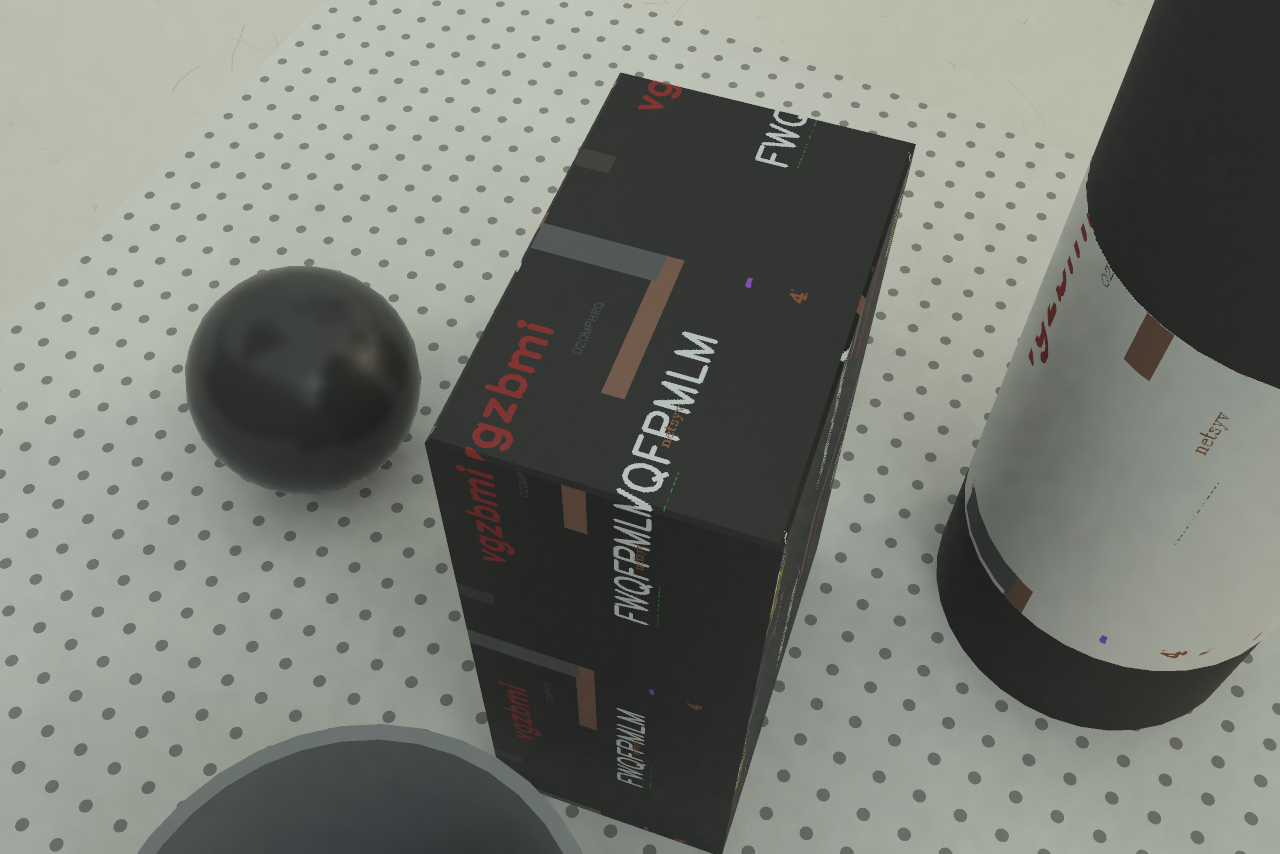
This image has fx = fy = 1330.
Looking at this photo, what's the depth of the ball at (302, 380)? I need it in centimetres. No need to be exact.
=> 36
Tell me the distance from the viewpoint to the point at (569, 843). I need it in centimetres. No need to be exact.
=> 23
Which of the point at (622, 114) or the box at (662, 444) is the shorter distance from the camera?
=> box at (662, 444)
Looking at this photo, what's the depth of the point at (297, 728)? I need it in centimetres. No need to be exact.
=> 36
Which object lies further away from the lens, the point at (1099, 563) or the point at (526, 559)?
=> point at (1099, 563)
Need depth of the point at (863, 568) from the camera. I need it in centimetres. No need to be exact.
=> 39
